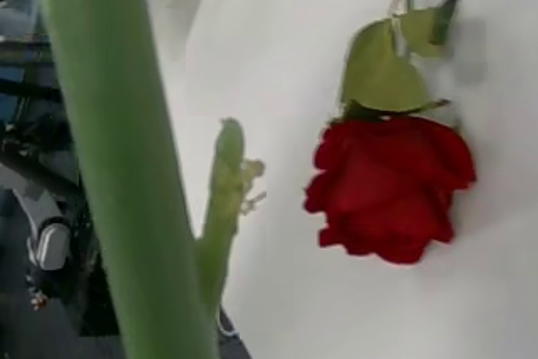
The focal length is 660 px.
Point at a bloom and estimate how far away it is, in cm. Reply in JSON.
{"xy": [393, 190], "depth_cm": 29.7}
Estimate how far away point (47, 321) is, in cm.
347.4
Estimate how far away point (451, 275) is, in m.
0.329
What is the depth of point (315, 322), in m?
0.419
